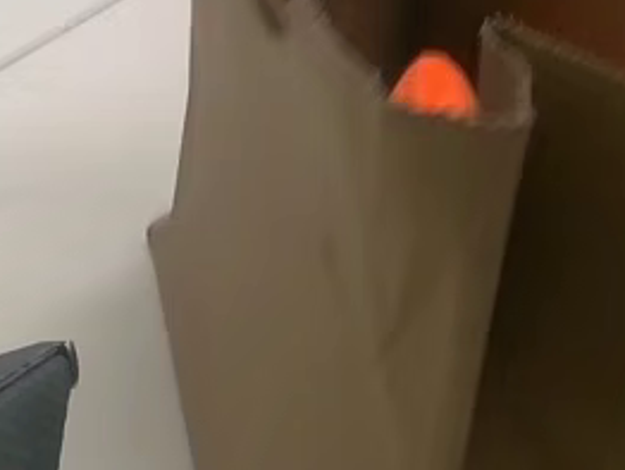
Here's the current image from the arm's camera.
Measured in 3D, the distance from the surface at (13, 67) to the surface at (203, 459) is 26.3 centimeters.
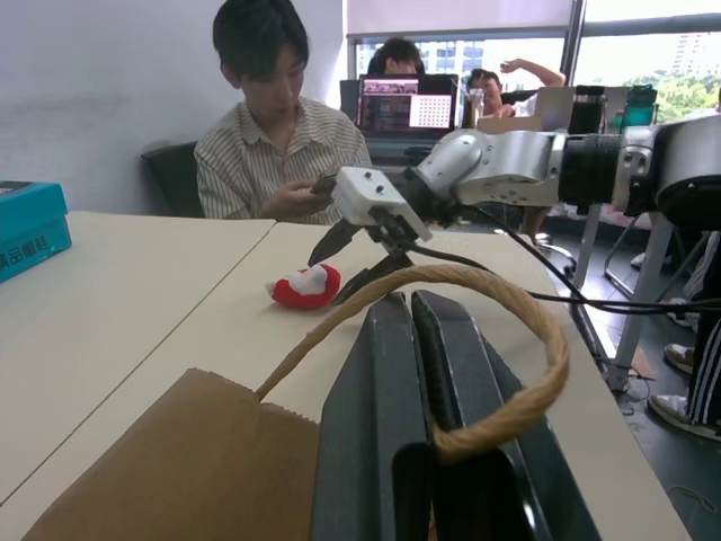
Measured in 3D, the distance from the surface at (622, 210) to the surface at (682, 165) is 5.5 centimeters.
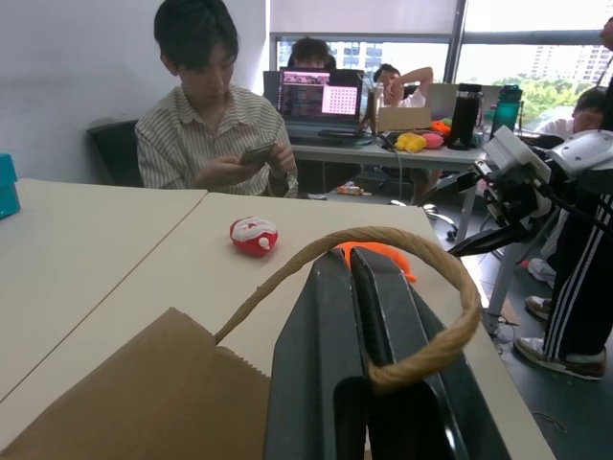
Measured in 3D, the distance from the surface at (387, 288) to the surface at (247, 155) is 88.5 centimeters.
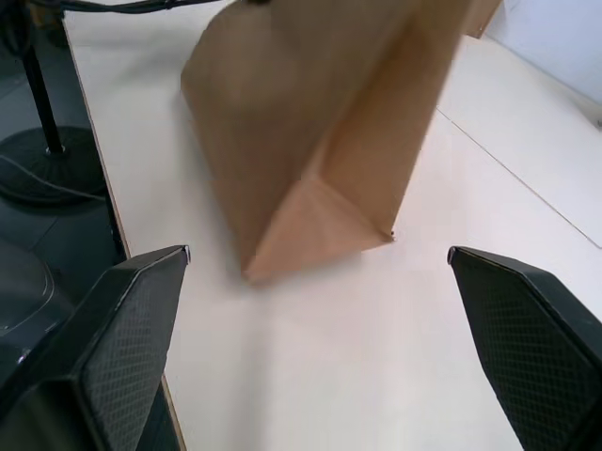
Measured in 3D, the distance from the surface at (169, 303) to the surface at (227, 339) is 12.2 centimeters.
